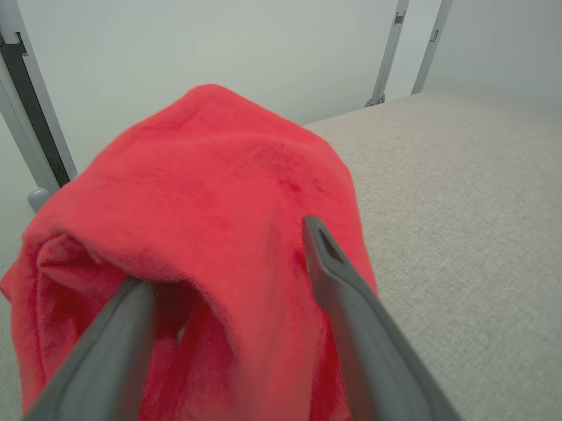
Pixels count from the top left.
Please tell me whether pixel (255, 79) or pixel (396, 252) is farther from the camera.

pixel (255, 79)

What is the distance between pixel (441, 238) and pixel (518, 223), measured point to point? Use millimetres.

110

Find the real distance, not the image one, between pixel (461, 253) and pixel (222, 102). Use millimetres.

268

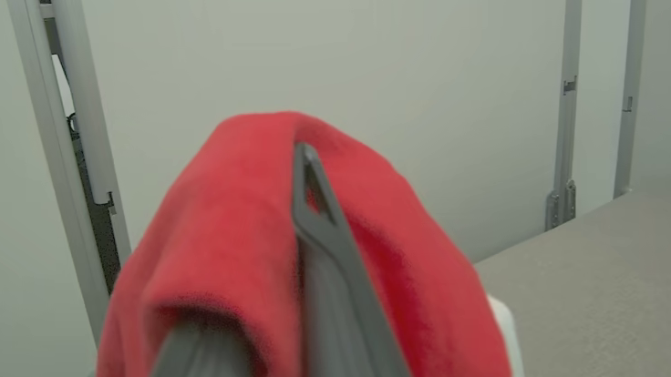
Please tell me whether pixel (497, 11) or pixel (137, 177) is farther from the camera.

pixel (497, 11)

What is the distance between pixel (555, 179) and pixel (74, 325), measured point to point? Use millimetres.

1158

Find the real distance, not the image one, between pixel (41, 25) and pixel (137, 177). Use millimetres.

230

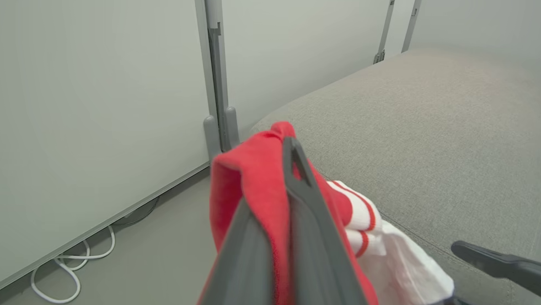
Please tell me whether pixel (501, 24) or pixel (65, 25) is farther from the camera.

pixel (501, 24)

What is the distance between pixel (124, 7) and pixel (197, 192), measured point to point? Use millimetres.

579

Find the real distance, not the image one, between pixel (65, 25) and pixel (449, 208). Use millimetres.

719

